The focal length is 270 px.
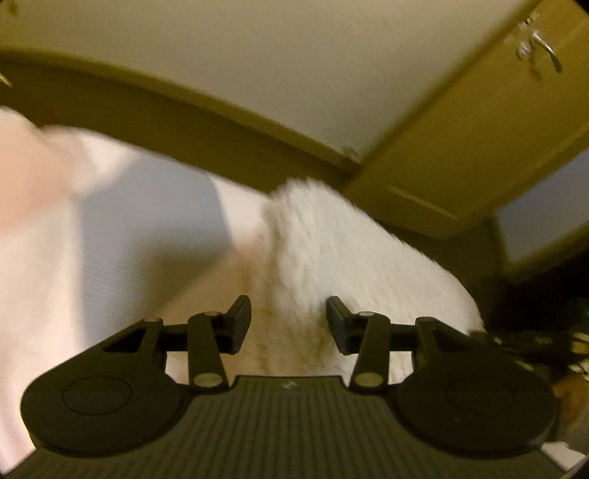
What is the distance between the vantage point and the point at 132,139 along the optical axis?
84.1 centimetres

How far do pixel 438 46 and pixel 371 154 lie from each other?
0.531 meters

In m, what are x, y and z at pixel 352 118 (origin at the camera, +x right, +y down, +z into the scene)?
(0.268, -0.483, 1.044)

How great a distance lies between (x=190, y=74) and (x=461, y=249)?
1778mm

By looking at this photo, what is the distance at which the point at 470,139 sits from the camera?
733mm

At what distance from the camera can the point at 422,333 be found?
0.265ft

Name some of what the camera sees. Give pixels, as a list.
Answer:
- fleece garment (353,257)

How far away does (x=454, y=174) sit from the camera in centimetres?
90.2

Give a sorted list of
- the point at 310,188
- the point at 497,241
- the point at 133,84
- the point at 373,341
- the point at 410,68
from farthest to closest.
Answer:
1. the point at 497,241
2. the point at 133,84
3. the point at 410,68
4. the point at 310,188
5. the point at 373,341

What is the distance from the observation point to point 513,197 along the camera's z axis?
1.034m

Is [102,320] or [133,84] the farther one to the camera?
[133,84]

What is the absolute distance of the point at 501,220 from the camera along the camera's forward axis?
78.93 inches

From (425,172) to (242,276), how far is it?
92.9 centimetres

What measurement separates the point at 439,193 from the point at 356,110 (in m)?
0.492

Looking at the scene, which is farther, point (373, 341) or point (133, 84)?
point (133, 84)

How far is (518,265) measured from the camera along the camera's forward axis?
5.581 feet

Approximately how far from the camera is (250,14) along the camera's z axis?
693mm

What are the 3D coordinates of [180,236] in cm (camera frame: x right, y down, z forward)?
(-7.7, 0.2, 18.2)
